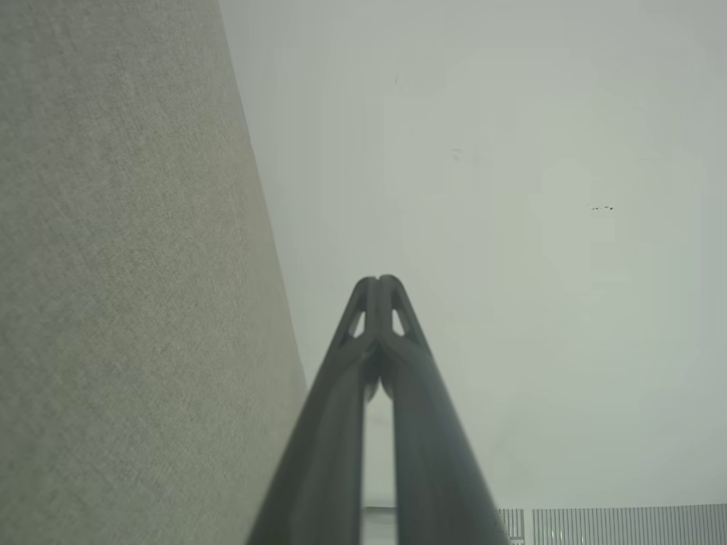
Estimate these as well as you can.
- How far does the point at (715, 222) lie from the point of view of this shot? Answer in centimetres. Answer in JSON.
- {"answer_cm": 60.2}
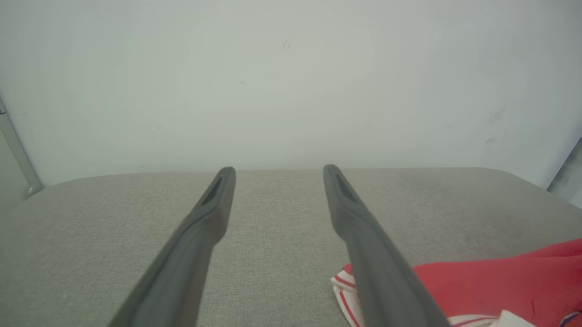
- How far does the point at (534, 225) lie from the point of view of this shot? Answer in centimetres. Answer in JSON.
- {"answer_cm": 36.2}
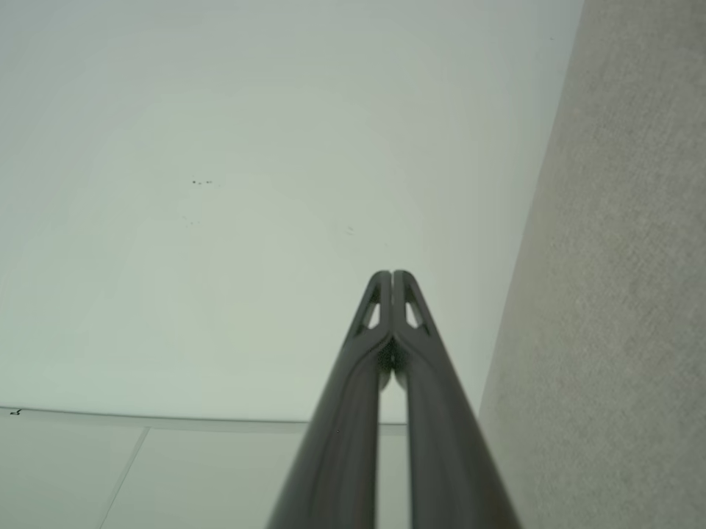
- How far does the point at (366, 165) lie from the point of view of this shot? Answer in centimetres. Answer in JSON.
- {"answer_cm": 59.2}
